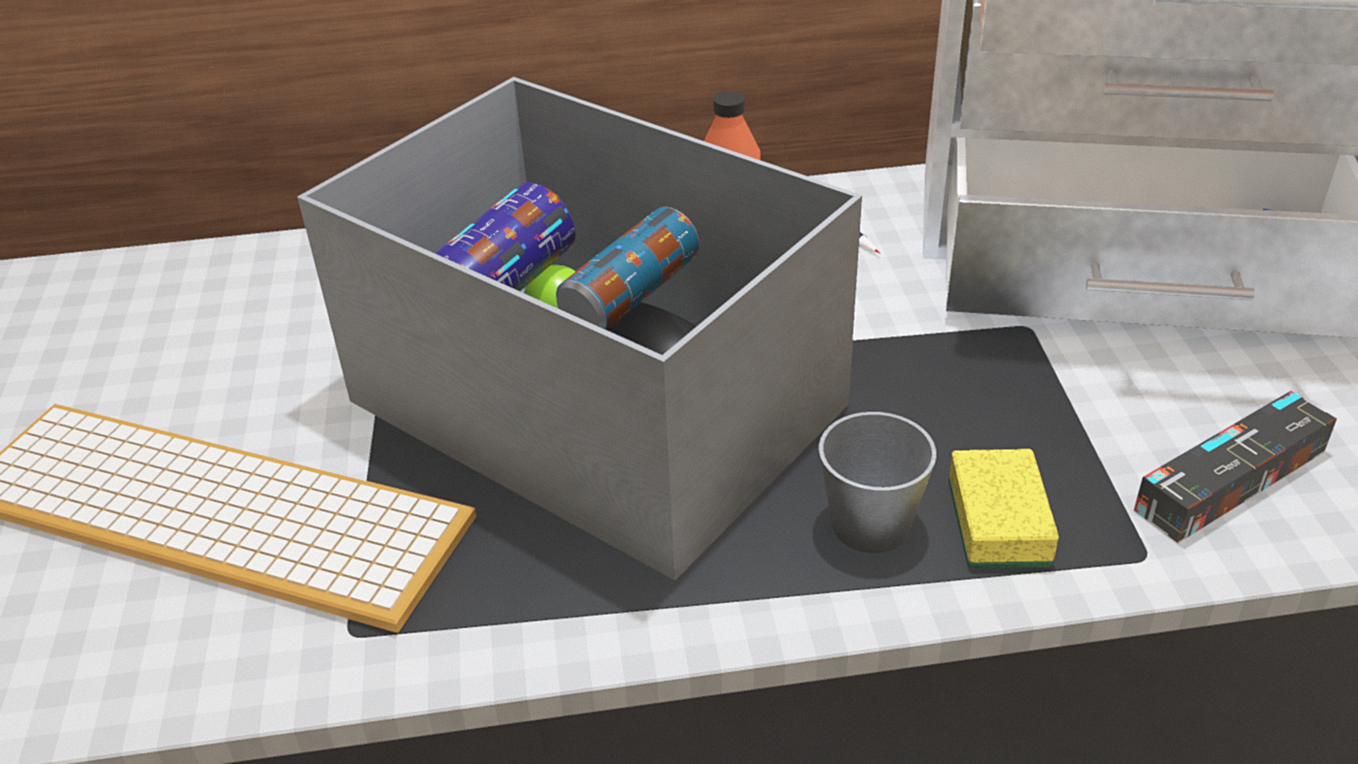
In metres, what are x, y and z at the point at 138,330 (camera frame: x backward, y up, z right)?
(-1.297, 0.052, -0.544)

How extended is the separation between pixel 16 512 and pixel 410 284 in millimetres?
392

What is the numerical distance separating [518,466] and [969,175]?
0.592 metres

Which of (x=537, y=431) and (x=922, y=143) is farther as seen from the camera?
(x=922, y=143)

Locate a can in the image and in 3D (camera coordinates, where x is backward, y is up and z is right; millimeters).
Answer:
(630,269), at (-1044, 92, -40)

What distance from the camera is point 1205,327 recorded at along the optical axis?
47.81 inches

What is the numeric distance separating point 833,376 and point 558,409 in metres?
0.264

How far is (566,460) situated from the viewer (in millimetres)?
1016

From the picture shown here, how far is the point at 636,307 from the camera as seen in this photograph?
1.162 metres

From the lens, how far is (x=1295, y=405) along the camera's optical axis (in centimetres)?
109.0

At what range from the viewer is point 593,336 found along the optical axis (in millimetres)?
907

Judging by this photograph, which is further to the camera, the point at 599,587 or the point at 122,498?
the point at 122,498

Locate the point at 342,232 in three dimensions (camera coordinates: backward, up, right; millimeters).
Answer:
(-1042, 121, -272)

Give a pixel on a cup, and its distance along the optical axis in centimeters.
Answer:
[878,464], 105.5 centimeters

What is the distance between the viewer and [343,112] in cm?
151.5

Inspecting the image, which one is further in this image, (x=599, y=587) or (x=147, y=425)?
(x=147, y=425)

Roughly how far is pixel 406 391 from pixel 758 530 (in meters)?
0.328

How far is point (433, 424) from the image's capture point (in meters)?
1.120

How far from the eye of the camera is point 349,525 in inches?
41.27
